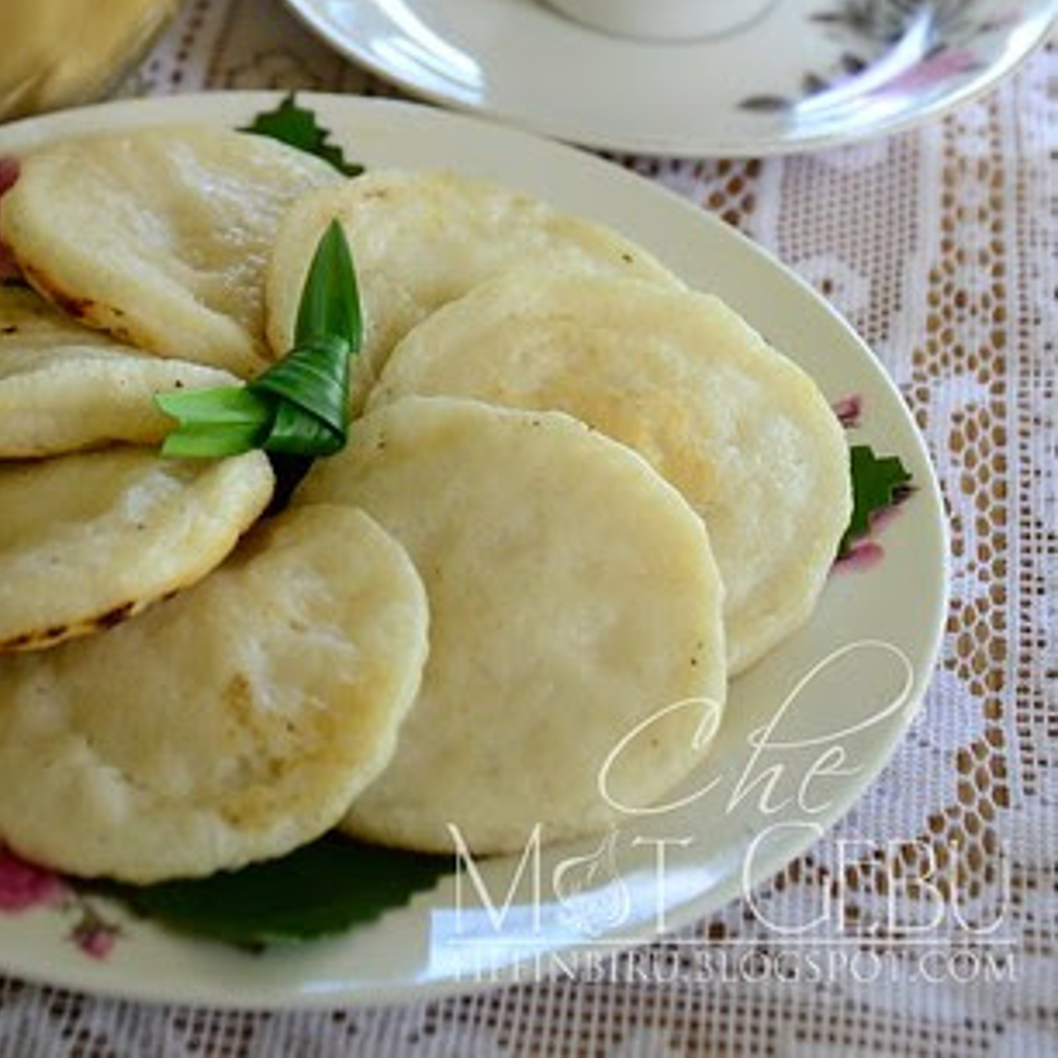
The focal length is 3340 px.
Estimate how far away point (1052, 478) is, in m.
0.544
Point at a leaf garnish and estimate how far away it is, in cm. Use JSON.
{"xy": [288, 893], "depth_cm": 44.6}
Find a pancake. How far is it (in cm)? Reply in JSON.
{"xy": [191, 713], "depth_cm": 45.4}
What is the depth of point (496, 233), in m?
0.535
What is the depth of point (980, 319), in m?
0.575
